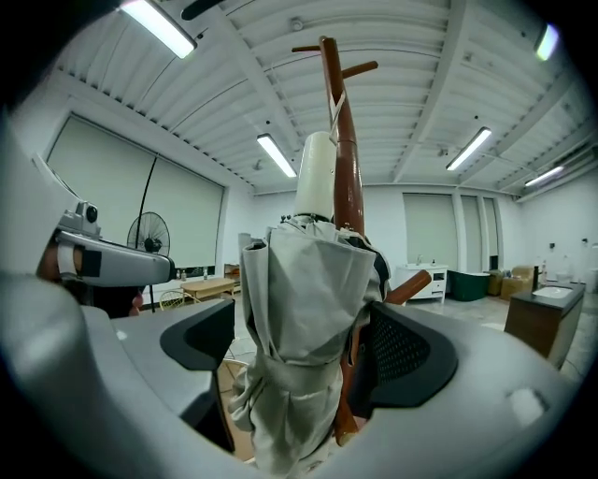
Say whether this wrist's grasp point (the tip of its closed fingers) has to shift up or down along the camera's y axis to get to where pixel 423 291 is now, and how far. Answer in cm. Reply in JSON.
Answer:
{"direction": "down", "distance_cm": 109.4}

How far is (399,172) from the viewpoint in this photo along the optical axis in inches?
92.97

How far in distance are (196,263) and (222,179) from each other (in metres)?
1.956

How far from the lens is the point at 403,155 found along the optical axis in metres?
2.057

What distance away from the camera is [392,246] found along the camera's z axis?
9.152 feet

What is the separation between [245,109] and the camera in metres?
1.464

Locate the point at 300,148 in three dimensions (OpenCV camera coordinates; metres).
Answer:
(0.012, -1.399, 2.122)

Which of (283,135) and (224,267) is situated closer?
(283,135)

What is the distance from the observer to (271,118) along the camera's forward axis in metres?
1.648

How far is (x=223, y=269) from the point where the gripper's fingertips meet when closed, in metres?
3.409

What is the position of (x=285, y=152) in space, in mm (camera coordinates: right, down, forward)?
(-269, -1511, 2444)

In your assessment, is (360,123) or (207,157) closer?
(360,123)

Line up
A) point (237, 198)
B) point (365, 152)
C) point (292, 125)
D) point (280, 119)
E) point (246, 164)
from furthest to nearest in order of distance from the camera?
point (237, 198), point (246, 164), point (365, 152), point (292, 125), point (280, 119)

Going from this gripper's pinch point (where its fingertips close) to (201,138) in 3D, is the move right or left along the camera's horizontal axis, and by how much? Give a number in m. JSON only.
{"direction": "left", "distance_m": 1.709}

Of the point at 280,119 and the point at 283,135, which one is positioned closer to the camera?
the point at 280,119

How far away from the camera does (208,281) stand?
218.7 cm

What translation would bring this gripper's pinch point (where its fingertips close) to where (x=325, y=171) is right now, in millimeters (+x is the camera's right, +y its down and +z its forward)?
(30, -106, 9)

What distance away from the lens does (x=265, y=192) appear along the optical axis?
12.360 ft

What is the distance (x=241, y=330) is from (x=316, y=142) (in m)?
2.091

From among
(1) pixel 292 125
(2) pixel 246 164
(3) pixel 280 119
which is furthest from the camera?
(2) pixel 246 164

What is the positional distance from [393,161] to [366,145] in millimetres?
793

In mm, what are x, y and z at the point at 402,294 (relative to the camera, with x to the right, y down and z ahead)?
(106, 63, 120)

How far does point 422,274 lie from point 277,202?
3784mm

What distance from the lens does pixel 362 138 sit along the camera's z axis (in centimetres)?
193.2

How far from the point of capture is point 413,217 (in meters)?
2.742

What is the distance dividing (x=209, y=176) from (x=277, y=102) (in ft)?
7.038

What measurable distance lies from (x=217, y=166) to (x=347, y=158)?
345.9cm
